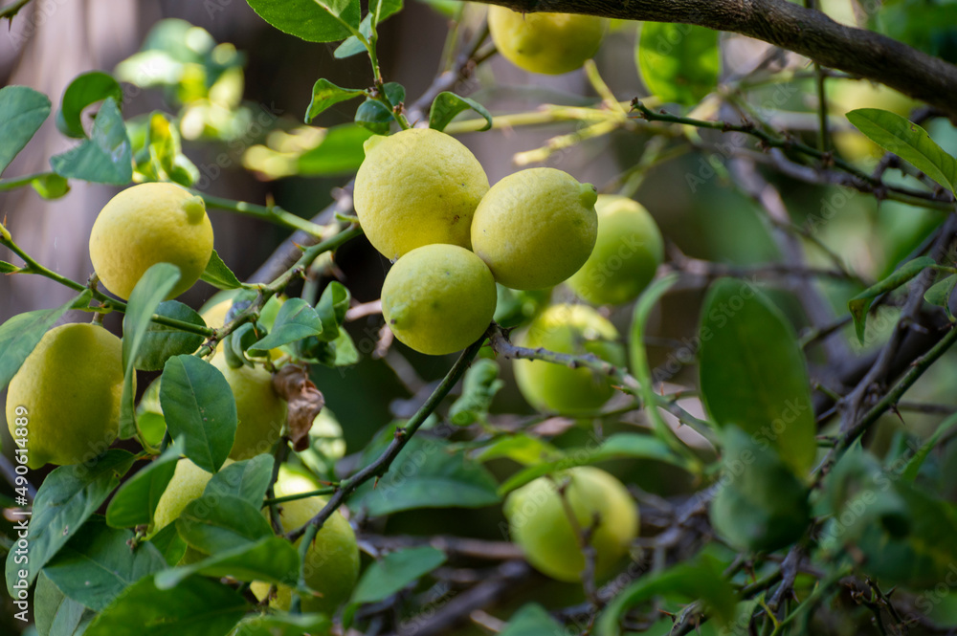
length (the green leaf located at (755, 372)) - 83 mm
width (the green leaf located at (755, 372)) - 42 mm
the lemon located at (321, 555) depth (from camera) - 437 mm
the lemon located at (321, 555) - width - 59 mm
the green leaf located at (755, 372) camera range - 341 mm
